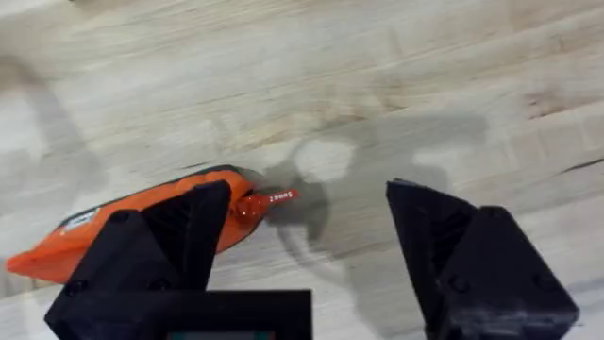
Question: From where this photo was taken, how far away is the point at (x=149, y=48)? Roughly is fine.
Answer: 39 cm

Question: Which one is farther, camera-wise: the point at (x=75, y=16) or the point at (x=583, y=314)?
Answer: the point at (x=75, y=16)

Question: How far is the point at (x=289, y=109) away from the point at (x=324, y=187)? Roughly is fine.
Answer: 9 cm

